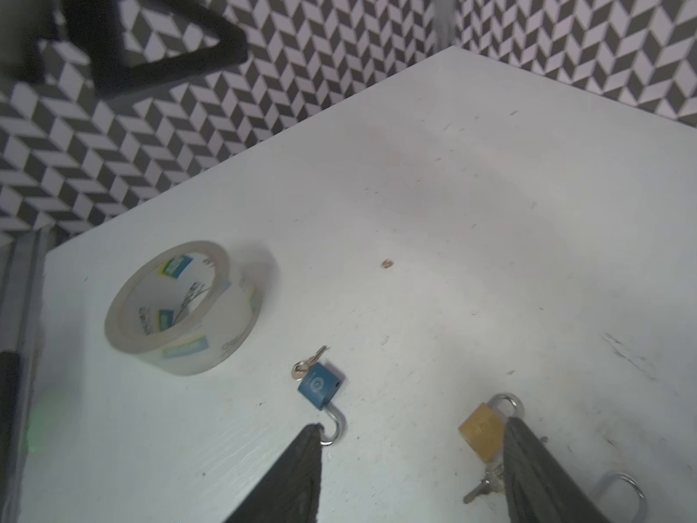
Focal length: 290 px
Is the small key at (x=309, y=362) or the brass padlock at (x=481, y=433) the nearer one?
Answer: The brass padlock
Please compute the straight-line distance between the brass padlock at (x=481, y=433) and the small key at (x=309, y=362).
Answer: Roughly 14.0 centimeters
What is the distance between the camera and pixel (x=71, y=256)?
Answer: Roughly 44.8 centimeters
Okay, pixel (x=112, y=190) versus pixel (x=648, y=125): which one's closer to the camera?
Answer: Pixel (x=648, y=125)
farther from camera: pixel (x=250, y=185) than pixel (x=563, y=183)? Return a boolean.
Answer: True
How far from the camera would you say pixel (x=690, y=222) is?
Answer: Roughly 21.0 centimeters
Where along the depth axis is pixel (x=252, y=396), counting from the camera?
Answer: Roughly 24.8 centimeters
